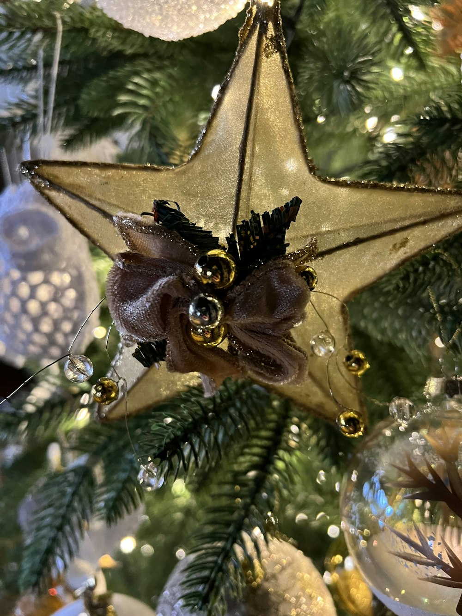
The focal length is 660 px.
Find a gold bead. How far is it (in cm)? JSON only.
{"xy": [216, 268], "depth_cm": 23.9}
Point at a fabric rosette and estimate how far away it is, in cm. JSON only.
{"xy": [173, 290], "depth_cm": 25.0}
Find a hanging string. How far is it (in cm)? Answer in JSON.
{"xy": [53, 73], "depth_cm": 32.3}
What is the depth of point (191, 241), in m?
0.26
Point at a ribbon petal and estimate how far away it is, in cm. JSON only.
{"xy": [147, 295], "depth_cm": 25.3}
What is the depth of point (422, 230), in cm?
29.6
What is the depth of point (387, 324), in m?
0.34
